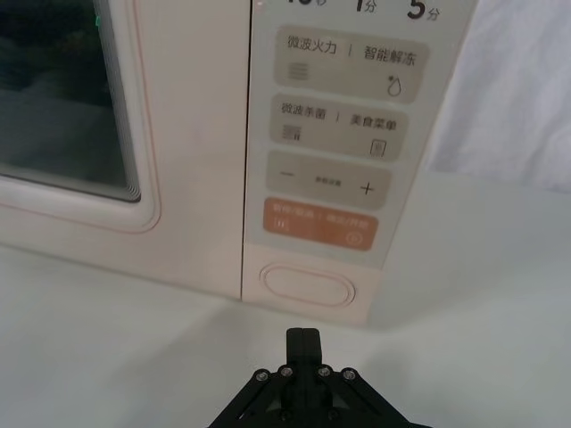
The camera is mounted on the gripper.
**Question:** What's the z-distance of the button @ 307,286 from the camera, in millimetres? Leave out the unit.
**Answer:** 211

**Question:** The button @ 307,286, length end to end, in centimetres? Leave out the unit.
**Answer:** 5.6

